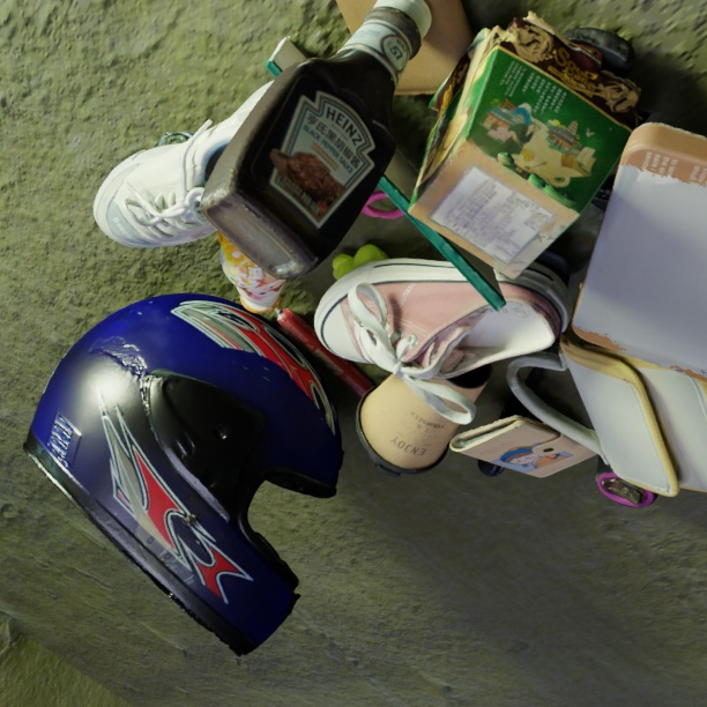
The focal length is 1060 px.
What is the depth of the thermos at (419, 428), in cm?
93.3
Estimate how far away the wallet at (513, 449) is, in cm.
92.6
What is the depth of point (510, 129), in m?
0.581
